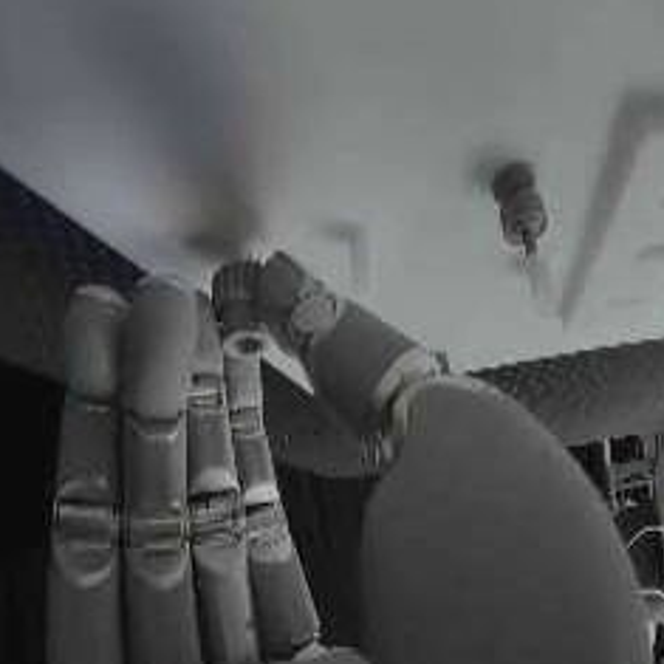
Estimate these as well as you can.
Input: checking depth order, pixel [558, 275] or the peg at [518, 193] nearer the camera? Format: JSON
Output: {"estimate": "peg at [518, 193]"}
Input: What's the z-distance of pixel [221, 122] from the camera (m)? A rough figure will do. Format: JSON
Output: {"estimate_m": 0.09}
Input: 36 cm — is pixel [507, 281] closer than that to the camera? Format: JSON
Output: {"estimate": true}
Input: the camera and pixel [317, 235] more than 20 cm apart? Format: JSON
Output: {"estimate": false}
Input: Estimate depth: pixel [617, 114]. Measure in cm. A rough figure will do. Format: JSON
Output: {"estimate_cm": 8}
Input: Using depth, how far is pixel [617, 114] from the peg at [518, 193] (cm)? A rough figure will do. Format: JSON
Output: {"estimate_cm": 3}
